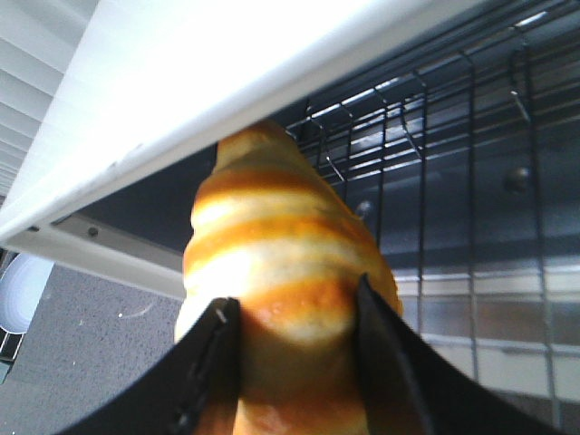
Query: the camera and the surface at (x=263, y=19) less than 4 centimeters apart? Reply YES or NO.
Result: NO
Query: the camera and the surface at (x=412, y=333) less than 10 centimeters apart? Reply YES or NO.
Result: YES
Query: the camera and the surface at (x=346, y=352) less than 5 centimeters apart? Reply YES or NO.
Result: NO
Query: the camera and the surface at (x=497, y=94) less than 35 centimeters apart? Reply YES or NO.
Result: YES
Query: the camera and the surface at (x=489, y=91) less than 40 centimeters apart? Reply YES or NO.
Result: YES
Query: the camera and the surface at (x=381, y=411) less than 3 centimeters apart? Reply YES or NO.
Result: NO
